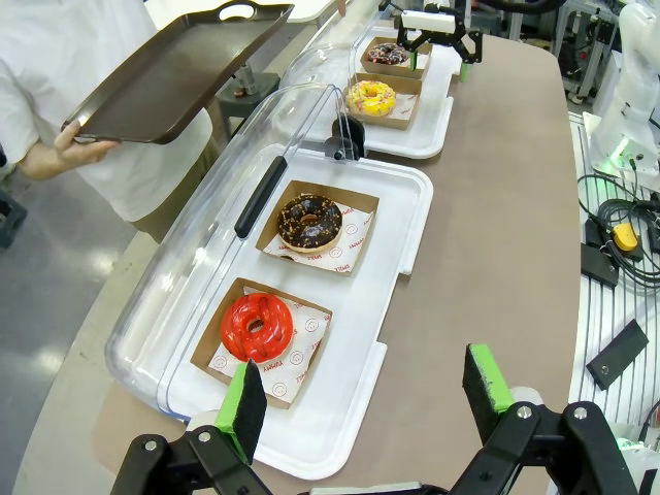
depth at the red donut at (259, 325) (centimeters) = 45.4
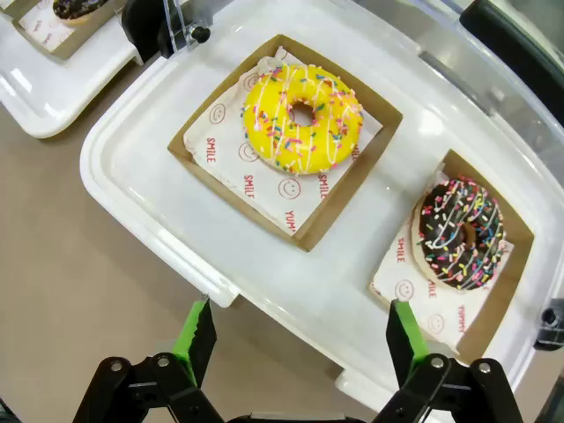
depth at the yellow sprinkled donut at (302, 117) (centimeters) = 25.1
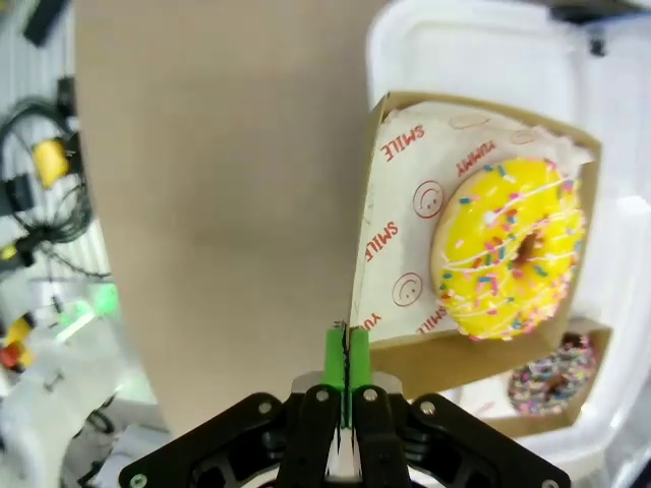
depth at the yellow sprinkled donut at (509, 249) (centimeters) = 14.2
